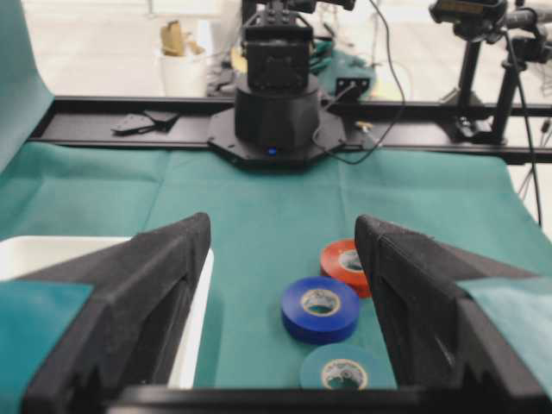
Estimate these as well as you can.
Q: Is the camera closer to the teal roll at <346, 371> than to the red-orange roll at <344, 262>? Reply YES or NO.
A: YES
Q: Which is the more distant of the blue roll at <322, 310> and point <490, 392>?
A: the blue roll at <322, 310>
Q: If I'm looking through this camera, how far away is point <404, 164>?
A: approximately 78.6 cm
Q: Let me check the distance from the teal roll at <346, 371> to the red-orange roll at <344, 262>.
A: approximately 13.5 cm
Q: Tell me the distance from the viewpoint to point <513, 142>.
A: approximately 86.4 cm
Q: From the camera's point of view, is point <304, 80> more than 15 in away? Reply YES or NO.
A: YES
